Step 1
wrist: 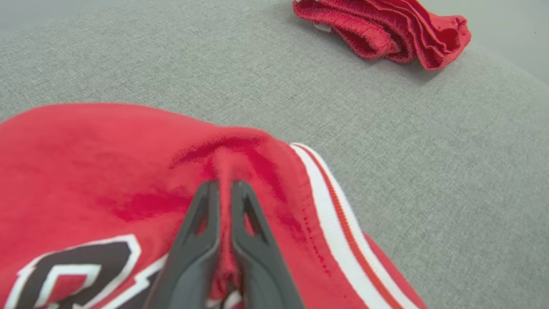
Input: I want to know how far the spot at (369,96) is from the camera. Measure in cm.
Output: about 29.6 cm
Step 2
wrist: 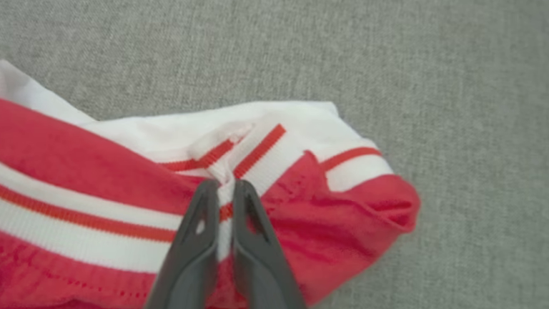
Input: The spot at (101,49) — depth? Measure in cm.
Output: about 12.1 cm
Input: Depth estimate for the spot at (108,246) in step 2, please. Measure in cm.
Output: about 8.3 cm
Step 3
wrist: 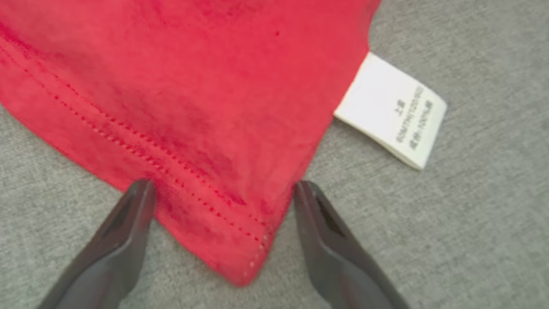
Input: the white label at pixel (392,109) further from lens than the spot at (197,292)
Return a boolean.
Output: true
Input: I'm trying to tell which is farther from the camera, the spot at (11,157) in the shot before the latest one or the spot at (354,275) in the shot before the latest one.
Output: the spot at (354,275) in the shot before the latest one
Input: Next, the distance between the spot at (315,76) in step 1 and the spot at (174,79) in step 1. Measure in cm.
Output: about 11.5 cm
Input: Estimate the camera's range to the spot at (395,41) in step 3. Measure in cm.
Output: about 13.3 cm
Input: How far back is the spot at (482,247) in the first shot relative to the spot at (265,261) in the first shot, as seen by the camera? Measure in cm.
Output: about 15.6 cm
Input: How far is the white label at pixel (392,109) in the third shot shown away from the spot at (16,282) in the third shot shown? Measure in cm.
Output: about 11.7 cm
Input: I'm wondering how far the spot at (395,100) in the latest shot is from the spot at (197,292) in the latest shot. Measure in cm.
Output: about 8.1 cm
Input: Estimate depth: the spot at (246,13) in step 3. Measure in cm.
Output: about 11.7 cm
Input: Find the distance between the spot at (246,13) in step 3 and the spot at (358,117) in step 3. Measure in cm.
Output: about 5.0 cm
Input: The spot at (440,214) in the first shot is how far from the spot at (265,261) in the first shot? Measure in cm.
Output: about 19.2 cm
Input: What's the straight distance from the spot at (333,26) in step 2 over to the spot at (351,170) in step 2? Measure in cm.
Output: about 6.0 cm
